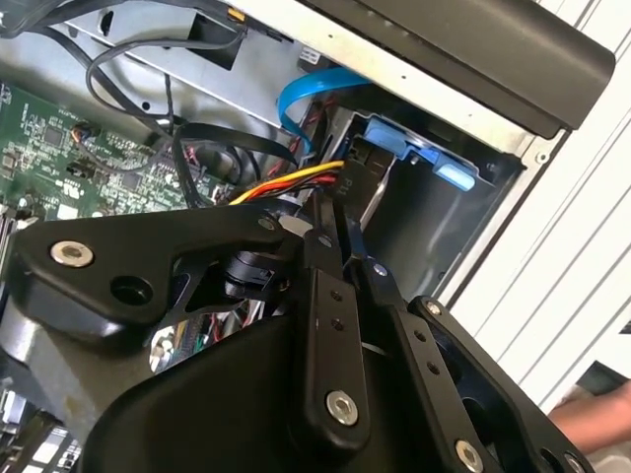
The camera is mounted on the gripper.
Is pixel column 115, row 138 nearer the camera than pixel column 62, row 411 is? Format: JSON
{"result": false}
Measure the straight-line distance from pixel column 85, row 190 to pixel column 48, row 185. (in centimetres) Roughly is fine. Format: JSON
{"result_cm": 3}
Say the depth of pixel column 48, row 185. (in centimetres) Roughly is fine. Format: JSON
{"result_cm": 29}
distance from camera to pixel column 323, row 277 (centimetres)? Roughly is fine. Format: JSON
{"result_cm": 10}
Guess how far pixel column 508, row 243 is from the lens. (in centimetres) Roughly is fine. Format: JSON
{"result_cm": 34}
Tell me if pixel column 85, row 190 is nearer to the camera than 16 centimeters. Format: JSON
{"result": false}
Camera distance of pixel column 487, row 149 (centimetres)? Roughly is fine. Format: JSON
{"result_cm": 16}
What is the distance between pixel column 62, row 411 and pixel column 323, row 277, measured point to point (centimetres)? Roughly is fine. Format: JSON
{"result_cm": 6}
